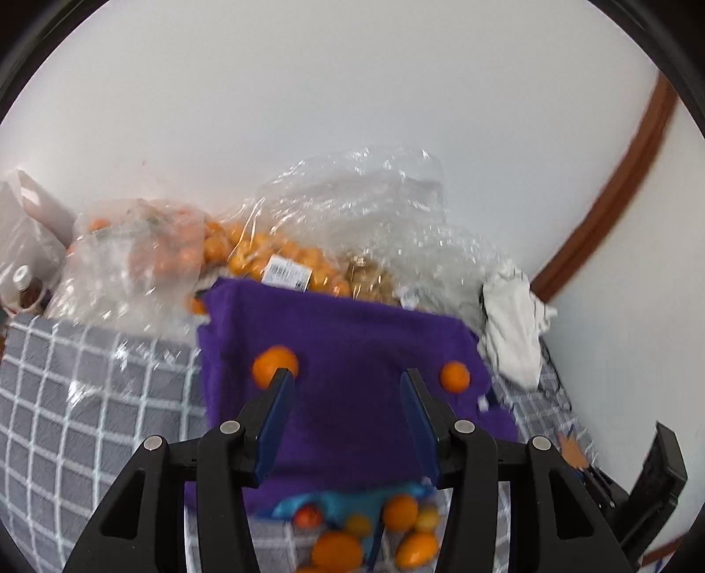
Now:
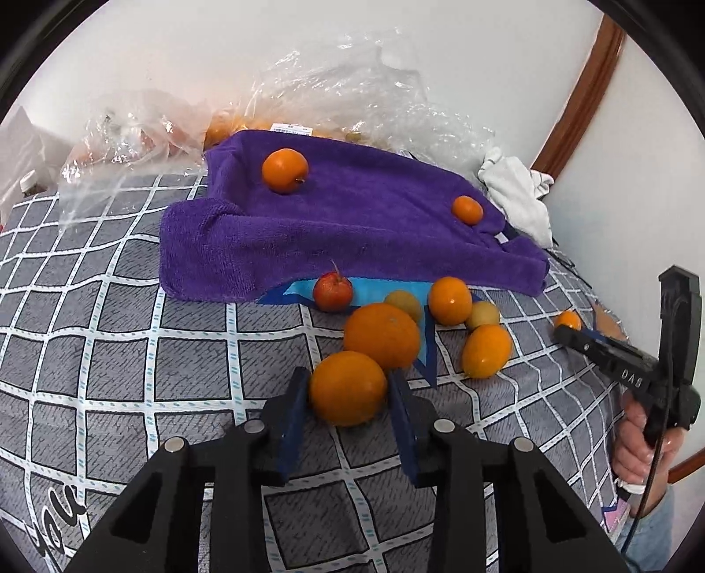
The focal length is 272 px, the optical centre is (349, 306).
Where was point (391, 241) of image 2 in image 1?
[358, 485]
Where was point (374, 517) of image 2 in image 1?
out of view
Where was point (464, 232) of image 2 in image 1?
hidden
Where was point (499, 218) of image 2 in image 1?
[485, 381]
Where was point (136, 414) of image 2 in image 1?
out of view
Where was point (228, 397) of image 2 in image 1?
out of view
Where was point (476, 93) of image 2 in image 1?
[499, 206]
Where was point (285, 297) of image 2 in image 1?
[274, 515]
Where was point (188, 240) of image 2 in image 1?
hidden
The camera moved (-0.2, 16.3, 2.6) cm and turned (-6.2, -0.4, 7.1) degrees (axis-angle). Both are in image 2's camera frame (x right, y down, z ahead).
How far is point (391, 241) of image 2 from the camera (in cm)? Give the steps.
Match in image 1: (358, 485)
Lens distortion: too large to triangulate
Estimated depth ≈ 17.1 cm
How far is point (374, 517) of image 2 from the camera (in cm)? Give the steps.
Match in image 1: out of view, so can't triangulate
Estimated depth ≈ 8.8 cm
